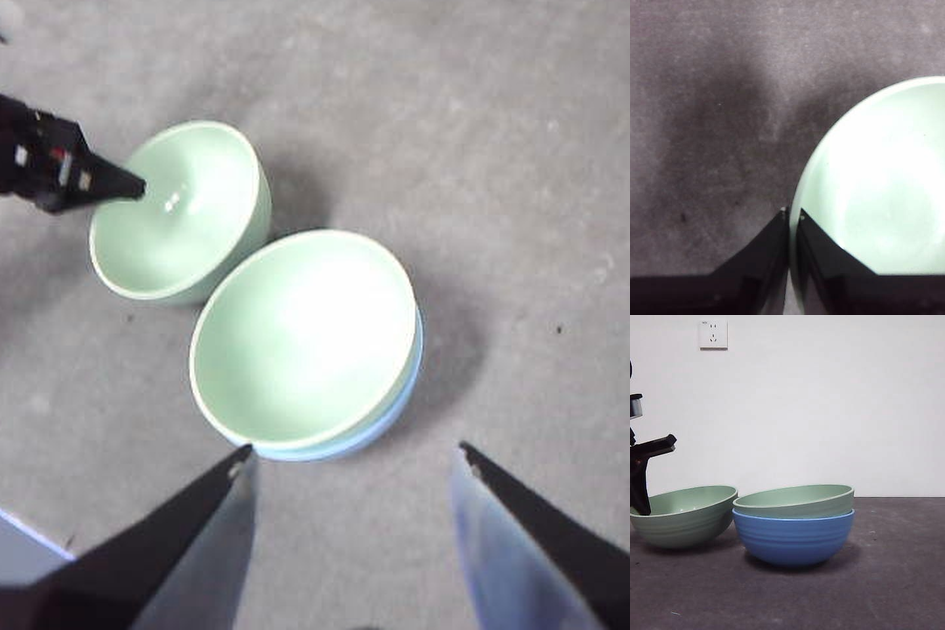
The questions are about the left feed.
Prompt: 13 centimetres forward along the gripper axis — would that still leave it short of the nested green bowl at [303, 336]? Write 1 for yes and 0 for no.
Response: 1

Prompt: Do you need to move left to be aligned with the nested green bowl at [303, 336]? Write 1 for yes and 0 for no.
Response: 1

